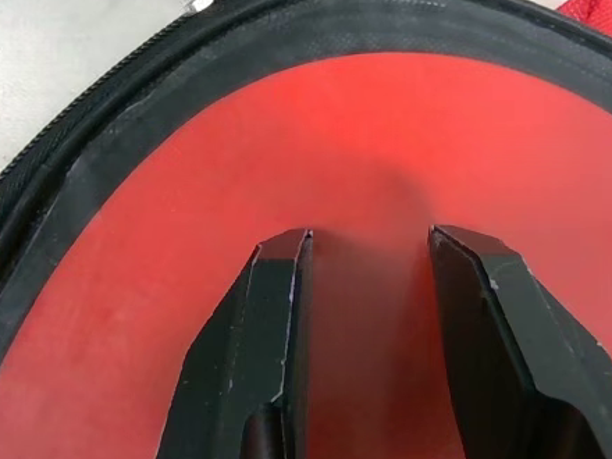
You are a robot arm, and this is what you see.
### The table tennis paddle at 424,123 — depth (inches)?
Approximately 4.4 inches.

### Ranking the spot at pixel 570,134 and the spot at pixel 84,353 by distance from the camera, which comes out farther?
The spot at pixel 570,134 is further.

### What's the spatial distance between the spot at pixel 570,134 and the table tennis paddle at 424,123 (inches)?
1.3 inches or so.

